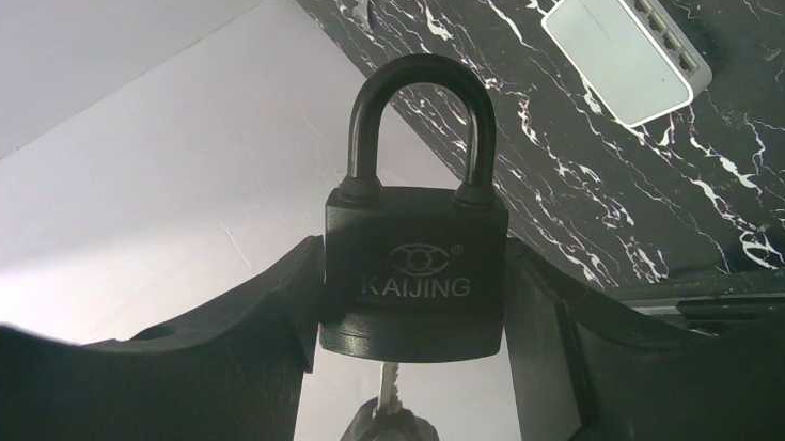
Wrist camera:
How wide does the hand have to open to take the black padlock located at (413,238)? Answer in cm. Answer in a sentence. The width across the black padlock located at (413,238) works out to 5.1 cm.
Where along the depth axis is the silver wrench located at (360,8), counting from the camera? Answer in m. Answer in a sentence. Relative to the camera, the silver wrench located at (360,8) sits at a depth of 0.593 m.
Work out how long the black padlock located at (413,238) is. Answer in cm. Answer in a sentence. Lengthwise, the black padlock located at (413,238) comes in at around 8.8 cm.
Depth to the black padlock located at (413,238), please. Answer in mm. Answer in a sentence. Looking through the camera, the black padlock located at (413,238) is about 129 mm away.
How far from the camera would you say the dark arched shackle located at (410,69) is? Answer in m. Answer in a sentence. The dark arched shackle located at (410,69) has a depth from the camera of 0.123 m.
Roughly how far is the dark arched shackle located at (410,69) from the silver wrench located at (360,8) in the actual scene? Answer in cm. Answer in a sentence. Going straight from the dark arched shackle located at (410,69) to the silver wrench located at (360,8) covers 51.7 cm.
